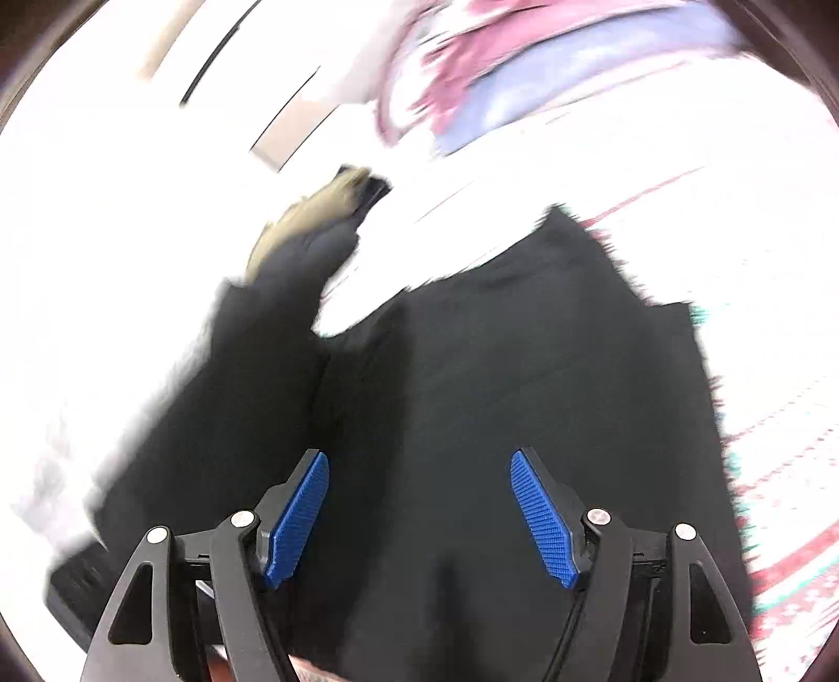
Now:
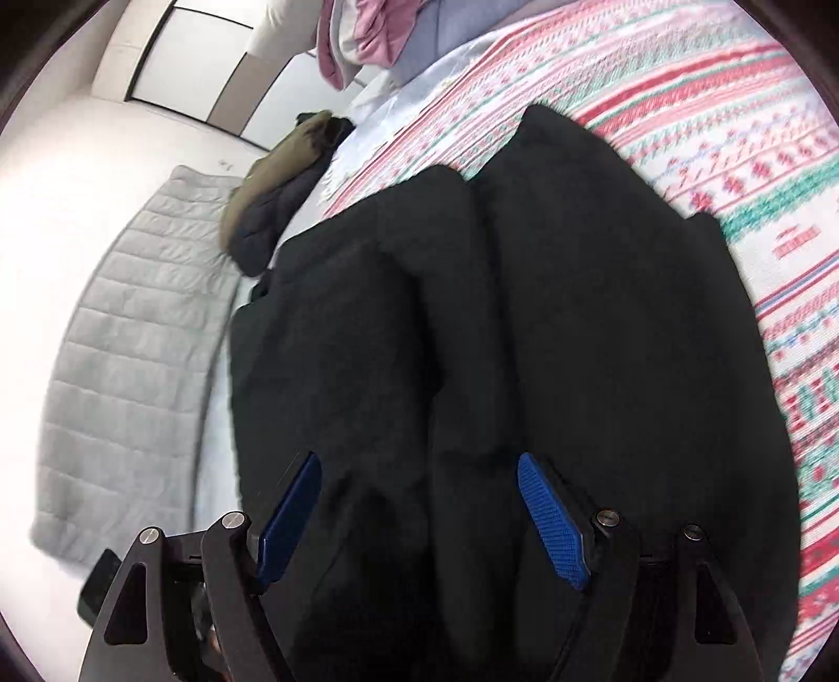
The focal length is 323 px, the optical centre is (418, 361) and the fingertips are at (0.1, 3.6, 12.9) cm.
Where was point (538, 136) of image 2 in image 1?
[553, 239]
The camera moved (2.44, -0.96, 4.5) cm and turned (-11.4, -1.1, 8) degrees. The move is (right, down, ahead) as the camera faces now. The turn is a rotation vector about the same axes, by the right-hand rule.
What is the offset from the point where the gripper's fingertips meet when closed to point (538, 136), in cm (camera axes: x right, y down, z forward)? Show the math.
Match in image 1: (553, 239)
Lens distortion: too large to triangulate
Estimated depth: about 17.3 cm
Right of the camera: about 8.4 cm
Down from the camera: about -15.7 cm
Offset = (right, down, depth) - fingertips = (8.4, -15.7, 17.3) - (0.1, 3.6, 12.9) = (8.3, -19.3, 4.4) cm
Between the fingers? no
